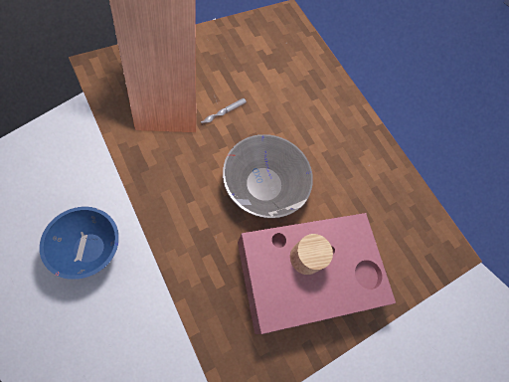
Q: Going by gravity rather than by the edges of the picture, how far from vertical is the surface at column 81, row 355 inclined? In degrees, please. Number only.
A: 90
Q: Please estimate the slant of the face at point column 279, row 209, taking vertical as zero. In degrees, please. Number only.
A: 45
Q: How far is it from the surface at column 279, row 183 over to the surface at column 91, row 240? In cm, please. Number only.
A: 27.6
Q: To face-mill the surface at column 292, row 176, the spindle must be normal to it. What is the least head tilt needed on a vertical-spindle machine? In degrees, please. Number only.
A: 45
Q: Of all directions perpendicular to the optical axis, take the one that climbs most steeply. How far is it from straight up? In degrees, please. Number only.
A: 66
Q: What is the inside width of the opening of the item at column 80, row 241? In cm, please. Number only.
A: 8.1
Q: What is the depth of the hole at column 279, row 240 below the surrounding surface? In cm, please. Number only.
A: 2.2
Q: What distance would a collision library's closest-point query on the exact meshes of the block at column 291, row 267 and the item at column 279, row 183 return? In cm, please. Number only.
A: 1.6
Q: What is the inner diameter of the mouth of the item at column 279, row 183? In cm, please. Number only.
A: 12.6
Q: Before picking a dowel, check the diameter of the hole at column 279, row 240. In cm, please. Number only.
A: 2.0
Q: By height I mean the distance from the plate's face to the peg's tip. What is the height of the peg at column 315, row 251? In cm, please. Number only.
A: 3.9
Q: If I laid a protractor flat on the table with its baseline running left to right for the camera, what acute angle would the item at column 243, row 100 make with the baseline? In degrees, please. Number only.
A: 37
